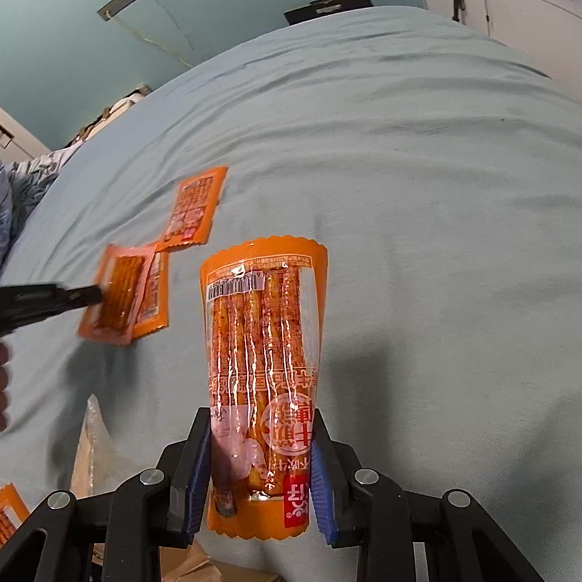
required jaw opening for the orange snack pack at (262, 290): 34 millimetres
